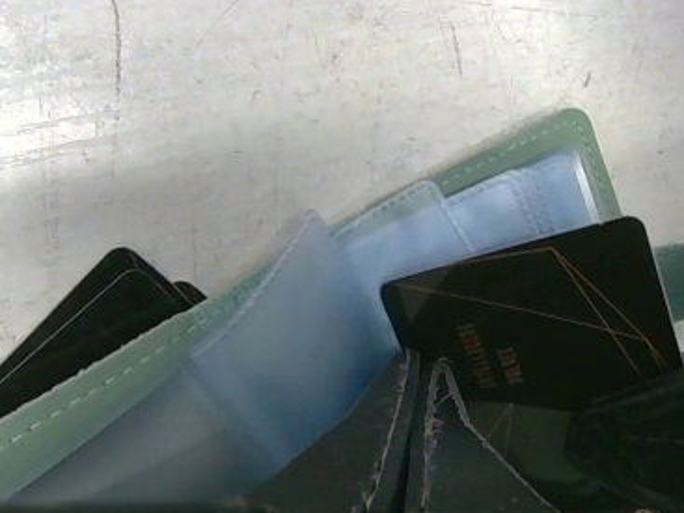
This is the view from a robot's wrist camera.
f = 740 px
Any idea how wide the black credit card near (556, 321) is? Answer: 3.2 centimetres, roughly.
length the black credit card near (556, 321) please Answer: I'd put the black credit card near (556, 321) at 4.5 centimetres.
